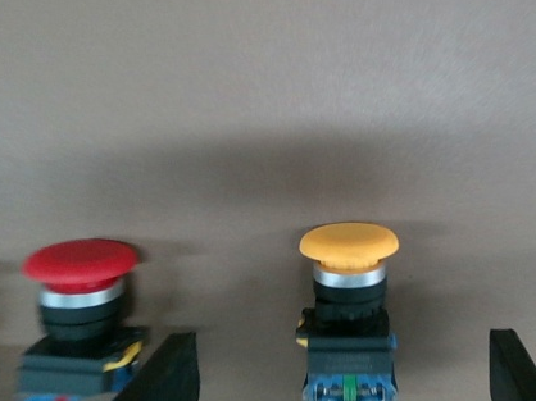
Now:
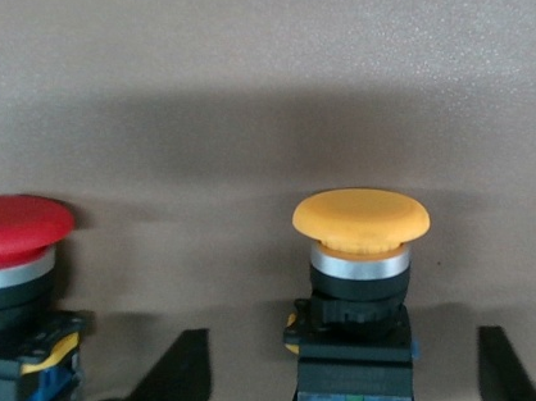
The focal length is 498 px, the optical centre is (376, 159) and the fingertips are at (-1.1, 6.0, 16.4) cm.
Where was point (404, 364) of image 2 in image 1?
[384, 349]
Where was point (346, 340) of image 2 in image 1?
[342, 333]
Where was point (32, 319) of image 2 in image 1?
[107, 331]
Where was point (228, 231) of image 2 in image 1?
[251, 259]
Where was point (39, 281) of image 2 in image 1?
[112, 302]
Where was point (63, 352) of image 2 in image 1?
[131, 356]
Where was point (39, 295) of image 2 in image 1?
[112, 313]
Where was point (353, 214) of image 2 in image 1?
[342, 241]
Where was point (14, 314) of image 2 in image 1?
[95, 327]
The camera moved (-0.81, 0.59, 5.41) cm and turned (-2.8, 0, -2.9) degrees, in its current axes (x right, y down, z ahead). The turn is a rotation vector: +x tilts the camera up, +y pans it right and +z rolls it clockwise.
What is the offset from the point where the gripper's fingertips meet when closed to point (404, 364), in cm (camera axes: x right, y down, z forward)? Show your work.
Match in image 1: (384, 349)
Lens distortion: small
With the camera's turn undone = (384, 349) rotated by (2.8, 0, 2.9) degrees = (375, 322)
Disparity in y = 322 − 364 = -42 px
Pixels from centre = 322 − 159 = 163 px
Depth = (focal length × move down − pixels from centre × move ahead) / disparity = (498 × 0.59 − 163 × 5.41) / (-42) = (293.82 − 881.83) / (-42) = -588.01 / (-42) = 14.0 cm
Right of the camera = (x − centre x) × depth / focal length = (404 − 376) × 14.0 / 498 = 0.8 cm
Down from the camera = (y − centre y) × depth / focal length = (364 − 159) × 14.0 / 498 = 5.8 cm
Offset = (right, down, depth) − fingertips = (0.8, 5.8, 14.0) − (-1.1, 6.0, 16.4) = (1.9, -0.2, -2.4) cm
Between the fingers? yes
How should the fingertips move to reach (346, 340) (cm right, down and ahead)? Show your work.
Match in image 1: (342, 333)
Lens distortion: small
With the camera's turn undone = (342, 333) rotated by (2.8, 0, 2.9) degrees = (335, 304)
Disparity in y = 304 − 340 = -36 px
Pixels from centre = 304 − 159 = 145 px
Depth = (focal length × move down − pixels from centre × move ahead) / disparity = (498 × 0.59 − 145 × 5.41) / (-36) = (293.82 − 784.45) / (-36) = -490.63 / (-36) = 13.6 cm
Right of the camera = (x − centre x) × depth / focal length = (346 − 376) × 13.6 / 498 = -0.8 cm
Down from the camera = (y − centre y) × depth / focal length = (340 − 159) × 13.6 / 498 = 4.9 cm
Offset = (right, down, depth) − fingertips = (-0.8, 4.9, 13.6) − (-1.1, 6.0, 16.4) = (0.3, -1.1, -2.8) cm
Between the fingers? maybe
